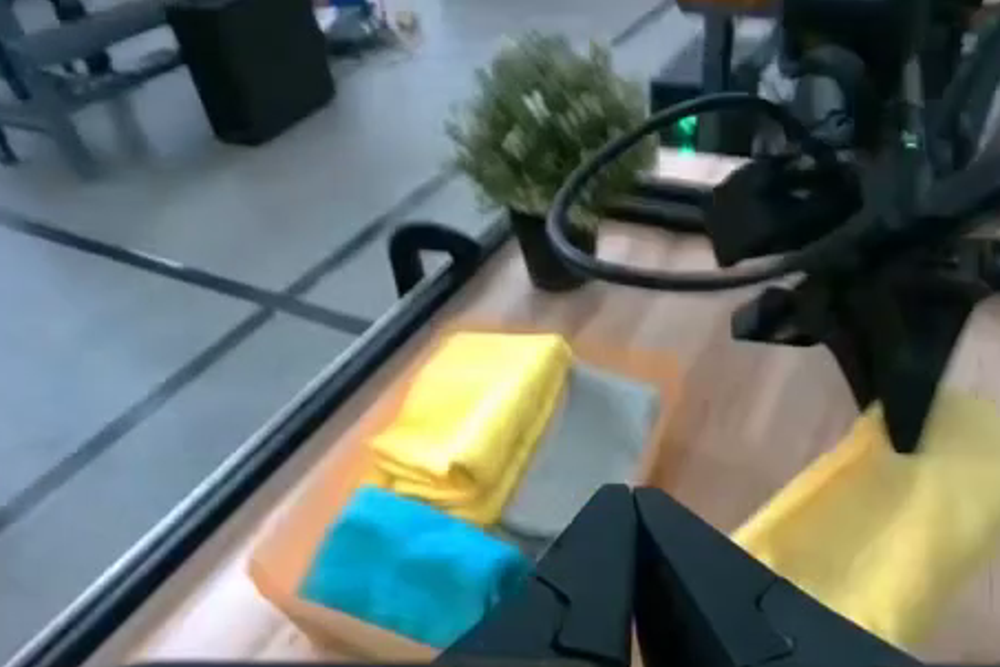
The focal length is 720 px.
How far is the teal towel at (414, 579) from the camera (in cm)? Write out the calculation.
Actual size ≈ 7.1 cm
Edges: (396, 630), (441, 510)
Size in the image = √((441 - 396)² + (630 - 510)²) = 128 px
Depth = focal length × actual size / size in the image = 720 × 7.1 / 128 = 39.9 cm
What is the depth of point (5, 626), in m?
1.441
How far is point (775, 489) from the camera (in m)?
0.498
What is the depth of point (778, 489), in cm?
49.8
